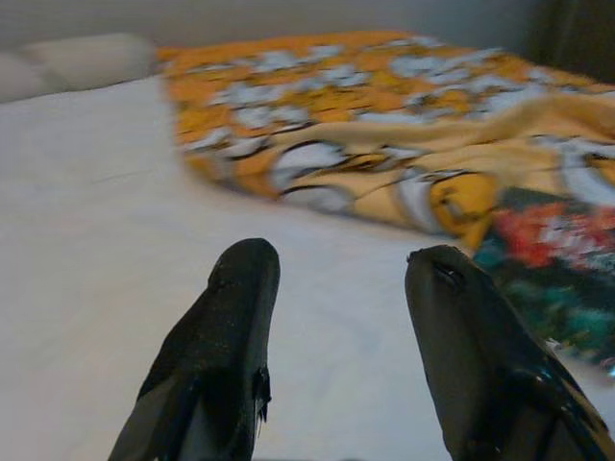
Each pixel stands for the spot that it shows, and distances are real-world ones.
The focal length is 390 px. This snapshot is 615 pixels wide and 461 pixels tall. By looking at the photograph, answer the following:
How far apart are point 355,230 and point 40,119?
0.75 metres

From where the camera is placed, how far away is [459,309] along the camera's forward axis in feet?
0.24

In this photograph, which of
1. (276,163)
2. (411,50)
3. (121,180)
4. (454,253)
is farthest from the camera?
(411,50)

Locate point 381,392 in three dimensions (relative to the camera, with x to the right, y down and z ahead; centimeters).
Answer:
(5.6, 12.7, 31.1)

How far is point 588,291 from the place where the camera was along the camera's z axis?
0.36 m

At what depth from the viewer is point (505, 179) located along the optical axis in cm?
46.2

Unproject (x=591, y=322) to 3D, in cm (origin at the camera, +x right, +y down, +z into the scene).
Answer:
(24.6, 7.9, 34.2)

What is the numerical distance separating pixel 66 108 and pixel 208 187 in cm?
53.8

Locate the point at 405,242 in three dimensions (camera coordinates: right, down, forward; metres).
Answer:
(0.108, 0.012, 0.447)

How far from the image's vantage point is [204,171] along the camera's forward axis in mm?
556

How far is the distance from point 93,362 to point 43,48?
0.95 m

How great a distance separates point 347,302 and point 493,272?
0.15 metres

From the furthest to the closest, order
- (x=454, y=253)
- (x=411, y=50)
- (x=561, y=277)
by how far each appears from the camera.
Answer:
1. (x=411, y=50)
2. (x=561, y=277)
3. (x=454, y=253)

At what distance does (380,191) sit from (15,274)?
420 millimetres

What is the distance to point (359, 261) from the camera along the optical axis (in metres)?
0.43

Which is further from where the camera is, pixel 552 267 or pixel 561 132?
pixel 561 132

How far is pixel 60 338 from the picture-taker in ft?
1.19

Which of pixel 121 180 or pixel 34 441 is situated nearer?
pixel 34 441

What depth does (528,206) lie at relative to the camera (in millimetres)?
439

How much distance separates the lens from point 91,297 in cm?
40.2

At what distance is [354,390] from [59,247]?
38.7cm

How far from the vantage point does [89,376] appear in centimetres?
33.1

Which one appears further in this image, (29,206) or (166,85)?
(166,85)
